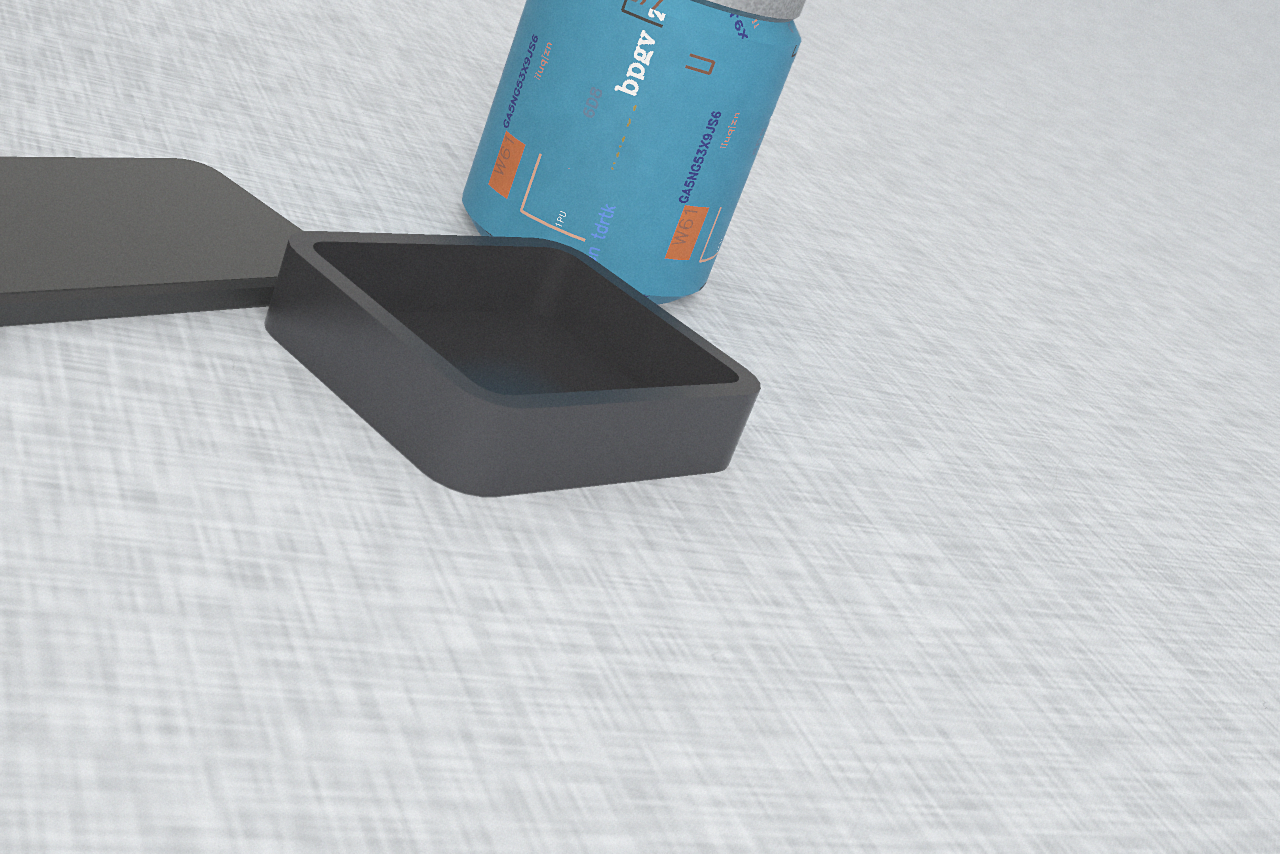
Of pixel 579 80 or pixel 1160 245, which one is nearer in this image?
pixel 579 80

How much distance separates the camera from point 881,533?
0.459m

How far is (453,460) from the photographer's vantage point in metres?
0.395

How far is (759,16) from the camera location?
51.4 centimetres

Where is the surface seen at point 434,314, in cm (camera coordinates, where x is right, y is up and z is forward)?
(-5.5, 3.0, 47.7)

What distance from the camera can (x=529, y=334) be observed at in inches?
19.21

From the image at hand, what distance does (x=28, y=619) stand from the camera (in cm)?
30.1

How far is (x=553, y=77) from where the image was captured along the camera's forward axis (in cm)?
52.0

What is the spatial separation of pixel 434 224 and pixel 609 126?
69 mm

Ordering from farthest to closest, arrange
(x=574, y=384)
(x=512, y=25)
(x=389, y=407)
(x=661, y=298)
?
(x=512, y=25) > (x=661, y=298) > (x=574, y=384) > (x=389, y=407)

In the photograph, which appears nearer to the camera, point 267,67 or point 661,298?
point 661,298

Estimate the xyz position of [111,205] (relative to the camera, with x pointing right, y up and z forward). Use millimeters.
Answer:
(-134, 56, 452)

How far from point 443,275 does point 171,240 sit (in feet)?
0.232

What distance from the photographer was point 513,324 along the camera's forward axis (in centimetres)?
49.0

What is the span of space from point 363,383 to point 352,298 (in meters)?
0.020

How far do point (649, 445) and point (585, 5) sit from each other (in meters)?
0.149

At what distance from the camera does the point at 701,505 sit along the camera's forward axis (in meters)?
0.436

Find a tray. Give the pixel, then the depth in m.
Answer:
(507, 347), 0.474 m
